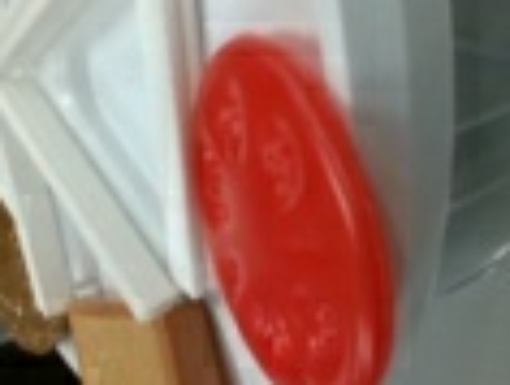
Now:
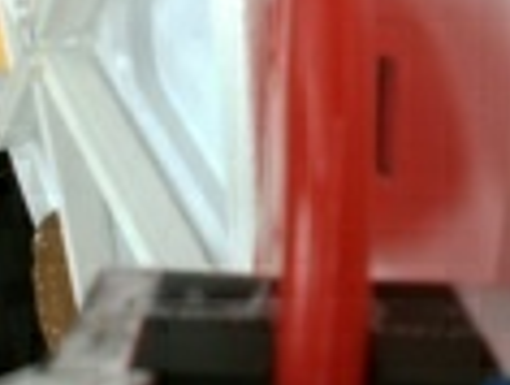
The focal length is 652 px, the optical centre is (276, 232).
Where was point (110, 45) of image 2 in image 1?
[53, 78]
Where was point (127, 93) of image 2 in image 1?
[71, 116]
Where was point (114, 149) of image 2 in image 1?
[66, 164]
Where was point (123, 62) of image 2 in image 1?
[65, 92]
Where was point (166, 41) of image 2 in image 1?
[100, 77]
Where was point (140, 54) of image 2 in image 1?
[79, 86]
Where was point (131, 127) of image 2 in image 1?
[77, 145]
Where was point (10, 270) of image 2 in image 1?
out of view
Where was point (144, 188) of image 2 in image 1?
[93, 193]
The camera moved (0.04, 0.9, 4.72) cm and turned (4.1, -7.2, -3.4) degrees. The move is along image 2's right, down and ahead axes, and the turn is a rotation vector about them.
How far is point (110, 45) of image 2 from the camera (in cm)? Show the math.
Match in image 1: (53, 78)
Lens distortion: small
Without the rotation = (53, 78) rotated by (-4.1, 7.2, 3.4) degrees = (151, 121)
Disparity in y = 121 − 45 = 76 px
Pixels from centre = 121 − 232 = -111 px
Depth = (focal length × move down − pixels from centre × move ahead) ÷ disparity = (652 × 0.9 − (-111) × 4.72) ÷ 76 = (586.8 − (-523.92)) ÷ 76 = 1110.72 ÷ 76 = 14.6 cm
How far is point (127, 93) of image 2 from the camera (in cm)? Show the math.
Match in image 1: (71, 116)
Lens distortion: small
Without the rotation = (71, 116) rotated by (-4.1, 7.2, 3.4) degrees = (165, 157)
Disparity in y = 157 − 93 = 64 px
Pixels from centre = 157 − 232 = -75 px
Depth = (focal length × move down − pixels from centre × move ahead) ÷ disparity = (652 × 0.9 − (-75) × 4.72) ÷ 64 = (586.8 − (-354)) ÷ 64 = 940.8 ÷ 64 = 14.7 cm
